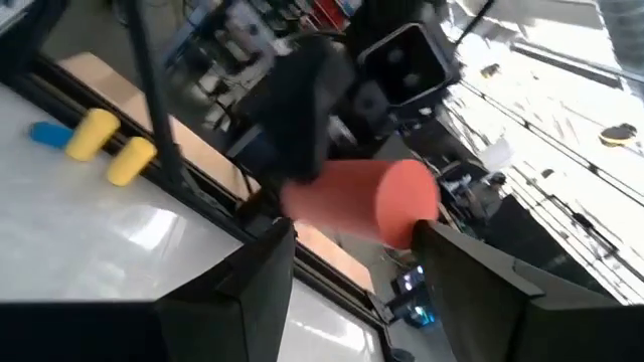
Query: If the orange round block at <369, 196> were pushed straight away from the yellow cylinder at <99, 125>, which way would it move from the camera's view, right or left?
Result: right
Query: If you scatter-plot the objects' pixel coordinates on matplotlib's default y-up axes without inverting them, which of the yellow cylinder at <99, 125> or the orange round block at <369, 196> is plotted higher?
Result: the orange round block
Query: Which direction, left or right, in the camera's frame, would you tell someone to slide the yellow cylinder at <99, 125> so it sits level with the gripper side to side?
Result: right
